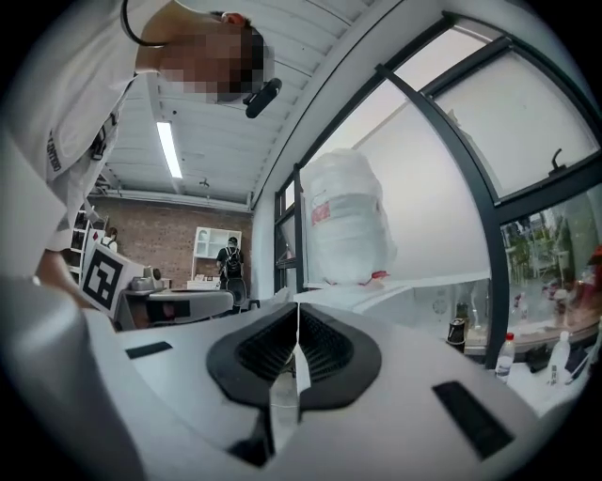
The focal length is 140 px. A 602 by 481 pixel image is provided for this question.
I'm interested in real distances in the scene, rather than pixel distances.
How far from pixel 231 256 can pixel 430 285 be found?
91.94 inches

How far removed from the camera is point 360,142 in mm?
1058

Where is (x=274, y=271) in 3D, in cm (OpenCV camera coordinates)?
(-48.8, 60.8, 246.2)

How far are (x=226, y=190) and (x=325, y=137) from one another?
2593 millimetres

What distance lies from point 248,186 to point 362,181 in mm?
3133

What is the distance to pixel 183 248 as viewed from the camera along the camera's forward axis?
8.752 ft

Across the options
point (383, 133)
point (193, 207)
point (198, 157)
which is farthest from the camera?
point (193, 207)

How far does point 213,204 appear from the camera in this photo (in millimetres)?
2961

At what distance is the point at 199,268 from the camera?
2.728m

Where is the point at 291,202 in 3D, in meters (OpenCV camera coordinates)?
(-0.184, -0.616, 2.431)

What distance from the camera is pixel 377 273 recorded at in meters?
0.371

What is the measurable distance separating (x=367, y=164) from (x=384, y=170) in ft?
2.021

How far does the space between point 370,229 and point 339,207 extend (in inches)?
4.27

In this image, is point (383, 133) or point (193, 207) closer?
point (383, 133)

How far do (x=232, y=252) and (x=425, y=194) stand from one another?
2382 mm

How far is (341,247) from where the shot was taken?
382mm

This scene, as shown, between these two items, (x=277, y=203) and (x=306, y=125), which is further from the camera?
(x=277, y=203)

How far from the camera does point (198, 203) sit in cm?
281.5

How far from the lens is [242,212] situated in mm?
3511

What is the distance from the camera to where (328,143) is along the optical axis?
152.3cm

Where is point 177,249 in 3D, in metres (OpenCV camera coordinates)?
(-2.785, 0.262, 2.593)

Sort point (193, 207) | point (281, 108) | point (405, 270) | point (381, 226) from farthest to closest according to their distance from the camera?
point (193, 207) → point (281, 108) → point (405, 270) → point (381, 226)
